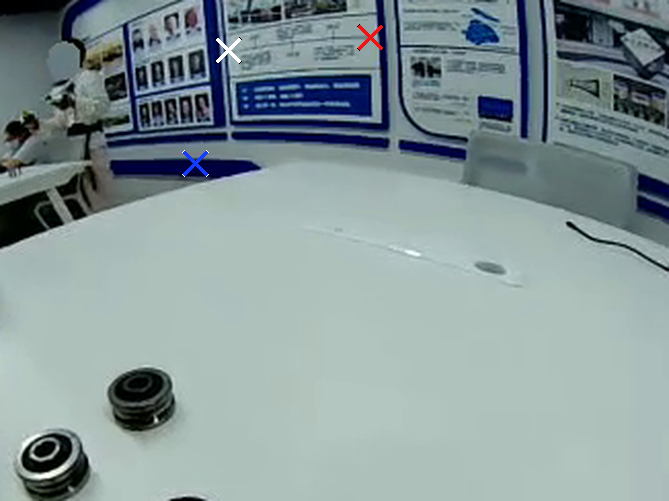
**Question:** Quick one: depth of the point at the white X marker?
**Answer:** 2.73 meters

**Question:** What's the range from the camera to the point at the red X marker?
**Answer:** 2.22 meters

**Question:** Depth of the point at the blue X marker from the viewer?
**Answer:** 3.22 meters

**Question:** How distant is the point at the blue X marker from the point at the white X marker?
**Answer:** 0.95 meters

